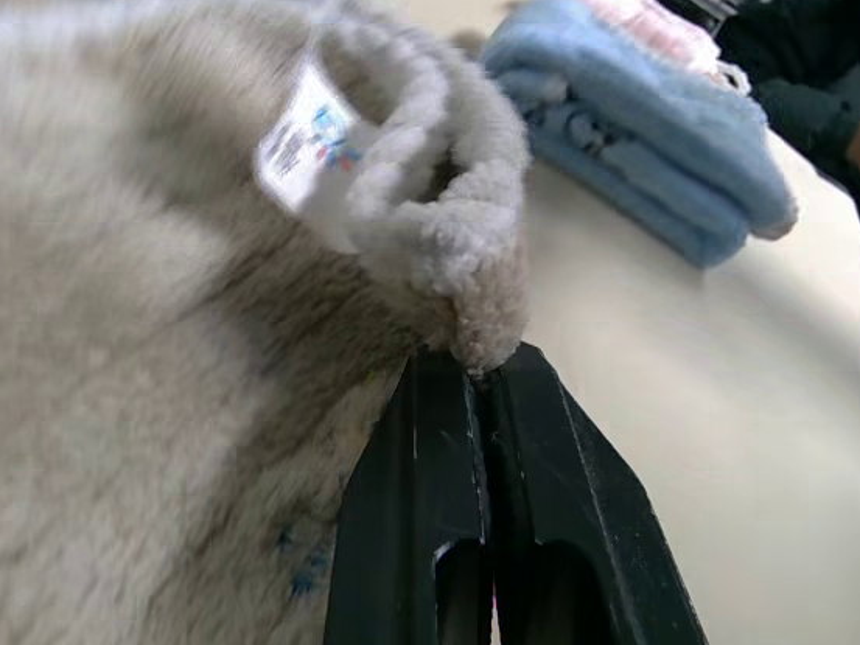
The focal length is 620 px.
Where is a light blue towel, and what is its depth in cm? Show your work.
Location: (644, 125)
Edges: (499, 27), (789, 229)
Span in pixels = √((789 - 499)² + (229 - 27)²) = 353 px
True span ≈ 15.3 cm
Distance = focal length × true span / span in pixels = 620 × 15.3 / 353 = 26.9 cm
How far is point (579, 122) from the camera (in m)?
0.26
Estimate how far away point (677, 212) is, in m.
0.26
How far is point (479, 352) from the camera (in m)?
0.08
